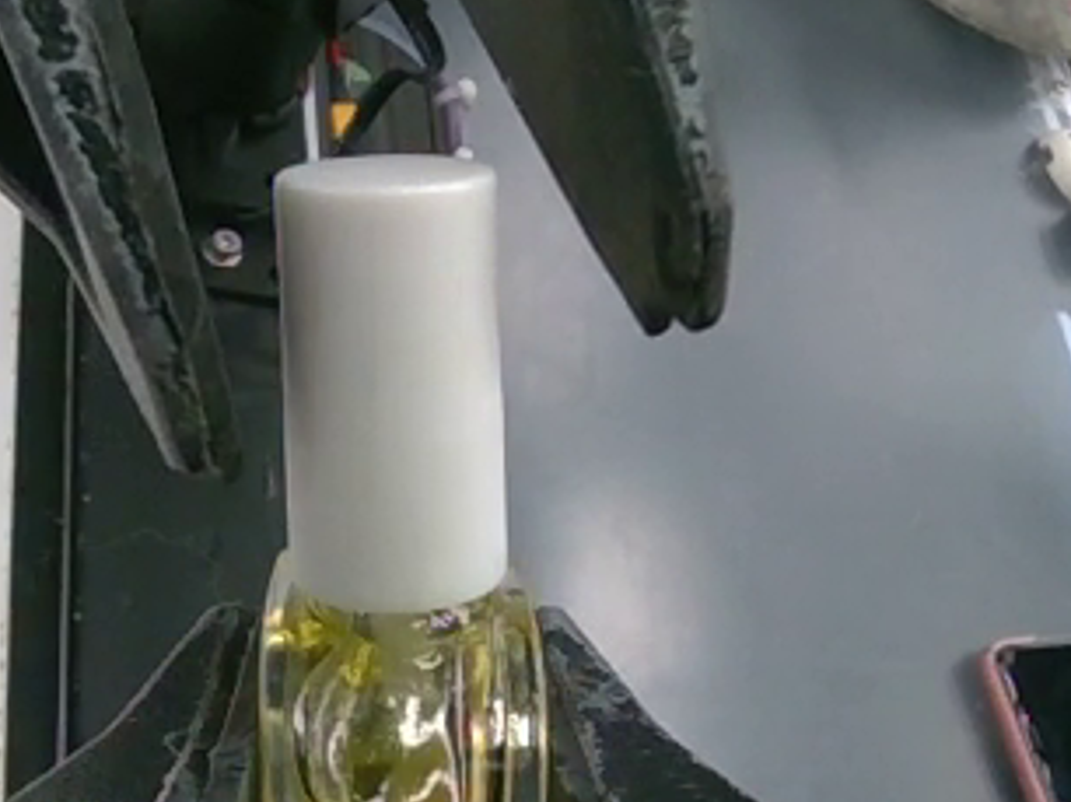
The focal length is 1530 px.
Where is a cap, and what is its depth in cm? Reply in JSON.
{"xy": [386, 215], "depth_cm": 10.8}
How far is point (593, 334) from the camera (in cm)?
59.3
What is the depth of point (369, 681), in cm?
11.5
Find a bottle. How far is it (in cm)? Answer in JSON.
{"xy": [397, 660], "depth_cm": 11.5}
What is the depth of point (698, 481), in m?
0.58
